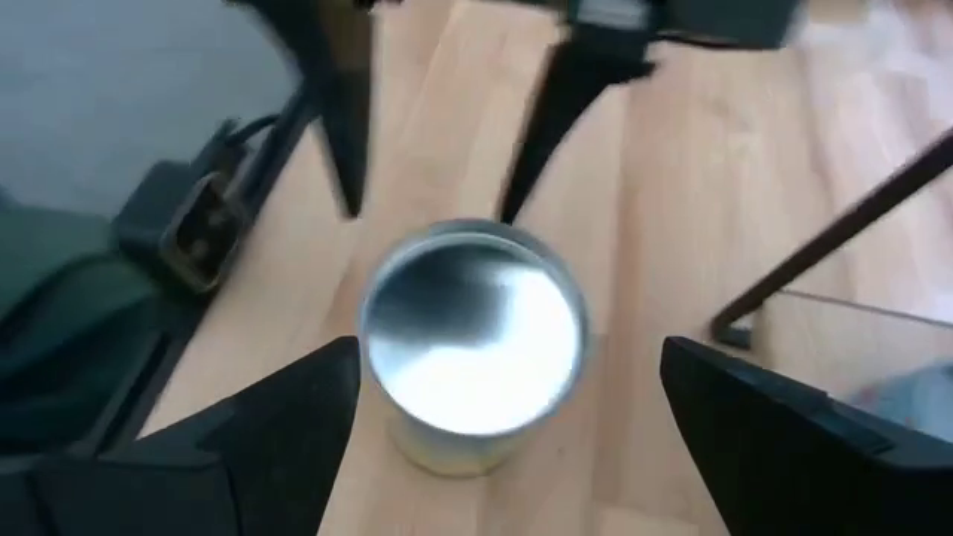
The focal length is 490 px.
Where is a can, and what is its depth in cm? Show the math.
Pixel: (474, 317)
Opposite edges: (385, 257), (543, 419)
Apparent size = sqrt((543 - 385)**2 + (419 - 257)**2) = 226 px
Actual size ~ 6.9 cm
Depth = focal length * actual size / apparent size = 490 * 6.9 / 226 = 15.0 cm
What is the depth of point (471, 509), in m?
0.200
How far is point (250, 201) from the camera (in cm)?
26.0
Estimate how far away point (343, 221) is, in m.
0.263
